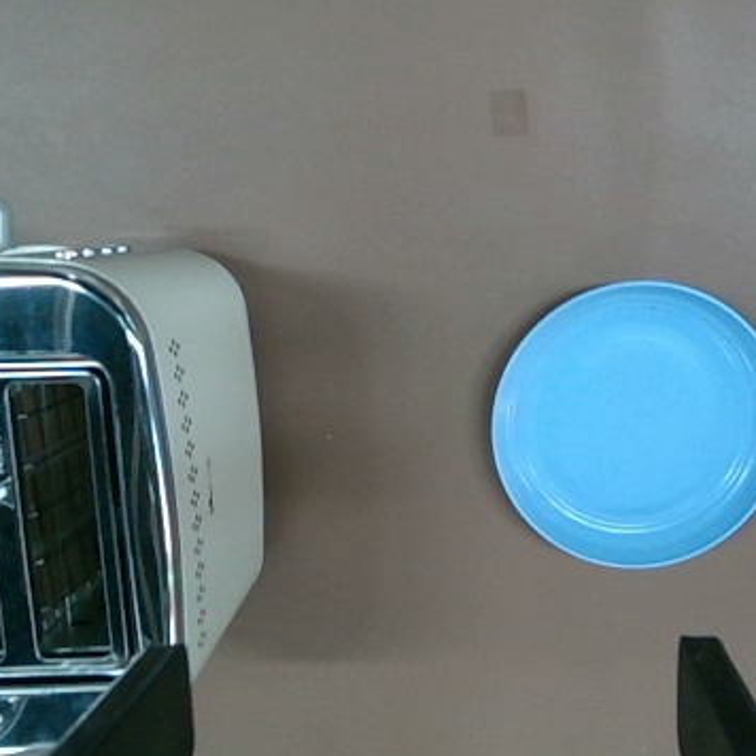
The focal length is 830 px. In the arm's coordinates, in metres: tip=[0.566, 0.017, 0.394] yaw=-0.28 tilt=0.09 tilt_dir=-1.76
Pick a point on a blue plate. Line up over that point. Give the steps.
Blue plate: pixel (640, 421)
Spot straight below the gripper: (473, 334)
Gap right in the picture ≈ 0.114 m
Gap up in the picture ≈ -0.063 m
Picture right, in the arm's axes = (cos(yaw), sin(yaw)) = (cos(-0.28), sin(-0.28)) = (0.961, -0.276)
Picture up, in the arm's axes = (-sin(yaw), cos(yaw)) = (0.276, 0.961)
Move = gap right × picture right + gap up × picture up = 0.114 × (0.961, -0.276) + (-0.063) × (0.276, 0.961) = (0.092, -0.092) m
Target = tip + move = (0.566, 0.017) + (0.092, -0.092) = (0.658, -0.075) m
Length of the move = √(0.092² + (-0.092)²) = 0.130 m
Lined up to begin with (within 0.02 m)? 0.130 ≥ 0.02, so no
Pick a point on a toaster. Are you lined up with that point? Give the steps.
Toaster: pixel (45, 410)
Spot straight below the gripper: (473, 334)
Gap right in the picture ≈ -0.205 m
Gap up in the picture ≈ -0.005 m
Picture right, in the arm's axes = (cos(yaw), sin(yaw)) = (cos(-0.28), sin(-0.28)) = (0.961, -0.276)
Picture up, in the arm's axes = (-sin(yaw), cos(yaw)) = (0.276, 0.961)
Move = gap right × picture right + gap up × picture up = -0.205 × (0.961, -0.276) + (-0.005) × (0.276, 0.961) = (-0.198, 0.052) m
Target = tip + move = (0.566, 0.017) + (-0.198, 0.052) = (0.368, 0.069) m
Length of the move = √((-0.198)² + 0.052²) = 0.205 m
Lined up (within 0.02 m)? 0.205 ≥ 0.02, so no
